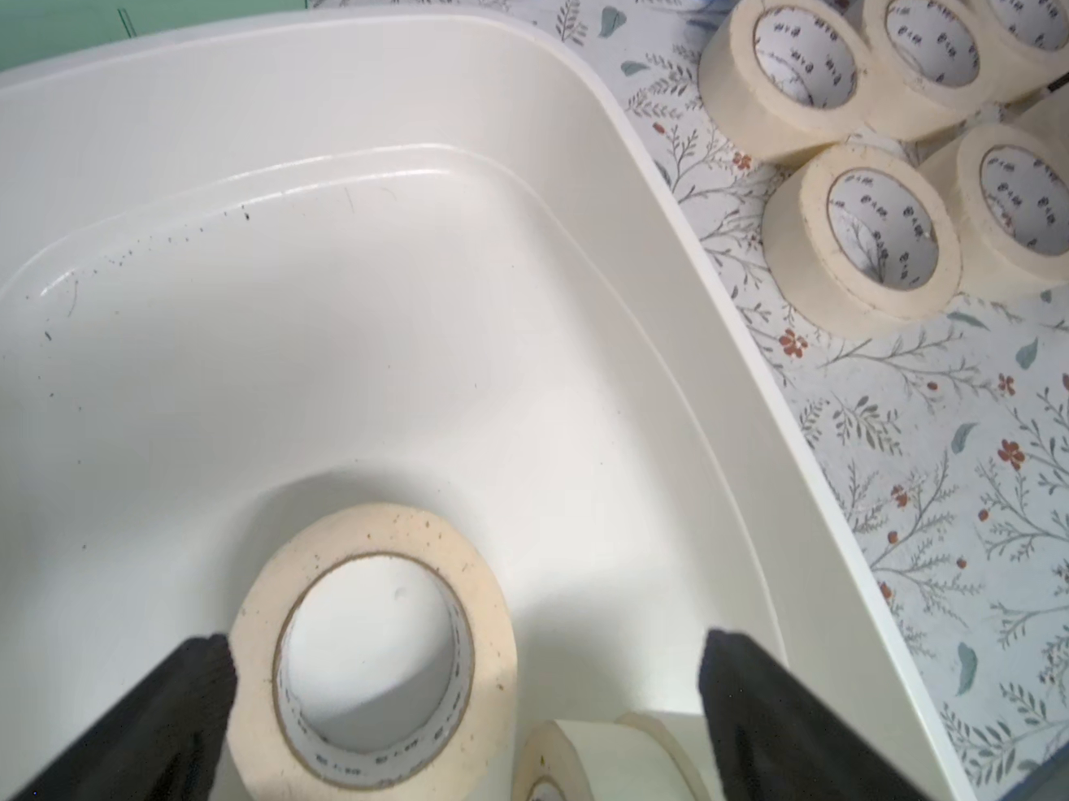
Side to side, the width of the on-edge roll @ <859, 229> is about 0.121 m.
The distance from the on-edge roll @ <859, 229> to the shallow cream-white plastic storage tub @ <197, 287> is 0.433 m.
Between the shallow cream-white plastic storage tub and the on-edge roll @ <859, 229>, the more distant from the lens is the on-edge roll.
